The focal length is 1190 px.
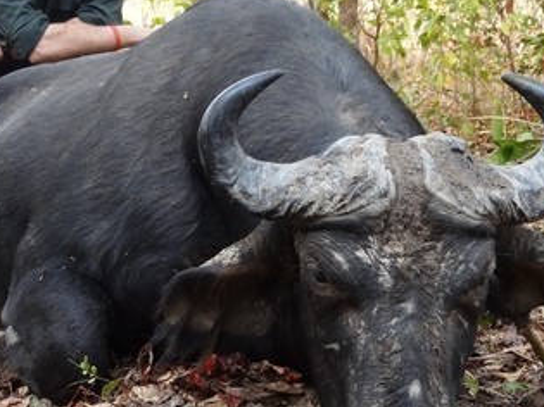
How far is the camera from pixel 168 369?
459cm

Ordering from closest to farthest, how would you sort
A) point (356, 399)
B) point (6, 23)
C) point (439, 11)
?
point (356, 399) → point (6, 23) → point (439, 11)

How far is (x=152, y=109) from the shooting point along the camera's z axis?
4.94m

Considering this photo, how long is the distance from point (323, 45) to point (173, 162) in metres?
0.84

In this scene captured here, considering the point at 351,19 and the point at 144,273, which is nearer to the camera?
the point at 144,273

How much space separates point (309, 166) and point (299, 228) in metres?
0.20

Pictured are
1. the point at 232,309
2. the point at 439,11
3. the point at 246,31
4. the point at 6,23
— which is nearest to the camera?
the point at 232,309

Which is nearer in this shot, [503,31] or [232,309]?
[232,309]

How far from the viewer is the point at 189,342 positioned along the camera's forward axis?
4199 millimetres

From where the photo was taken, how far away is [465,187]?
144 inches

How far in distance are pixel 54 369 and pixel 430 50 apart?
537 centimetres

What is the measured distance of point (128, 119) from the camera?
197 inches

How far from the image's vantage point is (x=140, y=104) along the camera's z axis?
197 inches

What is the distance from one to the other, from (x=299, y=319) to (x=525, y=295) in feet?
2.67

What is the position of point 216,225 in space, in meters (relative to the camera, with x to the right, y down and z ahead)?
(-0.21, 0.08, 4.62)

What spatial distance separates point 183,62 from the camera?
5.02m

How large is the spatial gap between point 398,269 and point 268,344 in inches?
37.3

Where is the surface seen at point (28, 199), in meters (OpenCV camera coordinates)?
(-1.11, -0.02, 5.37)

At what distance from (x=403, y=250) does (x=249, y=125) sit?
4.26ft

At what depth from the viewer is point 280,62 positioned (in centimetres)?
482

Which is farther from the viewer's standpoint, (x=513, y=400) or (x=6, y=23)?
(x=6, y=23)

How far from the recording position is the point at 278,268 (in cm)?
409

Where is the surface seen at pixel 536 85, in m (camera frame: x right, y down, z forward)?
(0.86, -0.39, 3.91)
